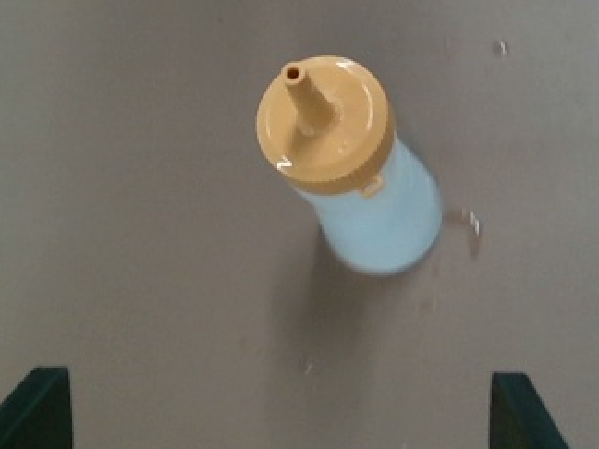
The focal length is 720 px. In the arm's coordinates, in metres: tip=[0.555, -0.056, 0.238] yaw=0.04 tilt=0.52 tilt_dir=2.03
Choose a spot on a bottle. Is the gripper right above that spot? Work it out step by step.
Bottle: pixel (326, 133)
Going straight down, the gripper lands at: (412, 387)
Offset right in the image: about -0.009 m
Offset up in the image: about 0.090 m
Image right, in the arm's axes = (cos(yaw), sin(yaw)) = (cos(0.04), sin(0.04)) = (0.999, 0.040)
Image up, in the arm's axes = (-sin(yaw), cos(yaw)) = (-0.040, 0.999)
Move = offset right * image right + offset up * image up = -0.009 * (0.999, 0.040) + 0.090 * (-0.040, 0.999) = (-0.013, 0.090) m
Goal = tip + move = (0.555, -0.056) + (-0.013, 0.090) = (0.542, 0.034) m
Distance to move = sqrt((-0.013)^2 + 0.090^2) = 0.091 m
Lined up (within 0.02 m)? 0.091 >= 0.02, so no
